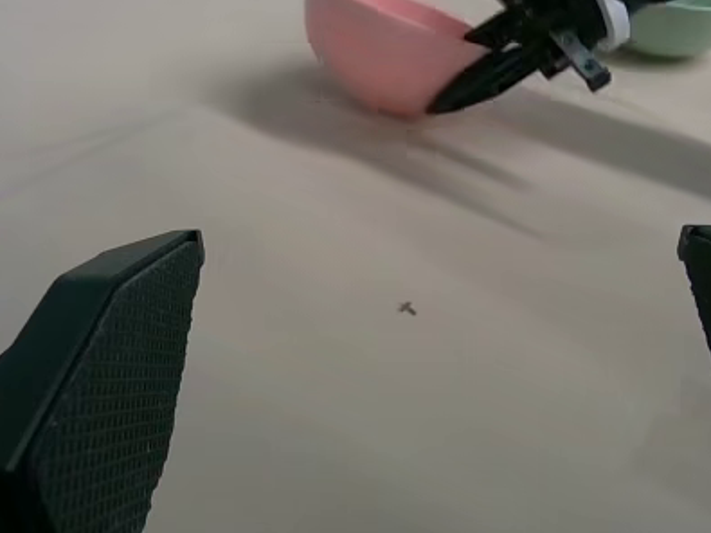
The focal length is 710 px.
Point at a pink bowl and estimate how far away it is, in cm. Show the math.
Location: (420, 56)
Endpoints: (306, 21), (452, 77)
Apparent span = √((452 - 306)² + (77 - 21)²) = 156 px
Real span ≈ 9.4 cm
Distance from the camera = focal length · real span / apparent span = 710 · 9.4 / 156 = 42.8 cm
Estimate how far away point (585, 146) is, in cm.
42.8
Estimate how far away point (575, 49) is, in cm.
38.6
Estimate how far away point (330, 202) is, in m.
0.362
